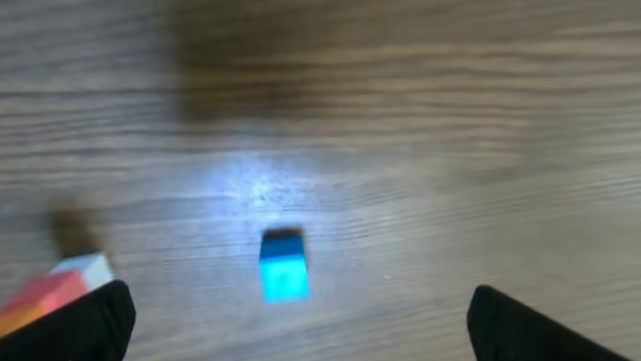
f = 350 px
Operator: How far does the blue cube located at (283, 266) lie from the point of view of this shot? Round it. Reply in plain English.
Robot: Approximately 0.21 m.
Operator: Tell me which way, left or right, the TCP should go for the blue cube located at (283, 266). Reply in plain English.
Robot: Pretty sure it's left.
